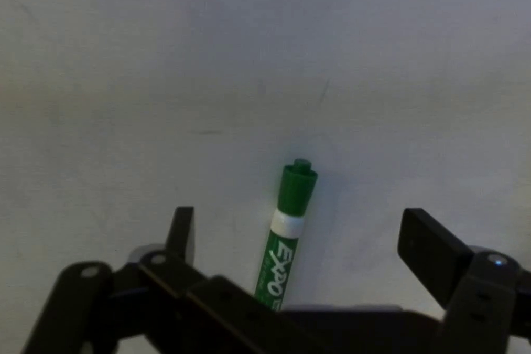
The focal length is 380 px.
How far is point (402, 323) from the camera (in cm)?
9.1
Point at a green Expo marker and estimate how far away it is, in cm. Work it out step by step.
Position in the image: (300, 177)
Edge pixels: (270, 229), (298, 237)
Size in the image = √((298 − 270)² + (237 − 229)²) = 29 px
Real size ≈ 1.5 cm
Depth = focal length × real size / size in the image = 380 × 1.5 / 29 = 19.7 cm
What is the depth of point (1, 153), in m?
0.191
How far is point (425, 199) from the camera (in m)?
0.228
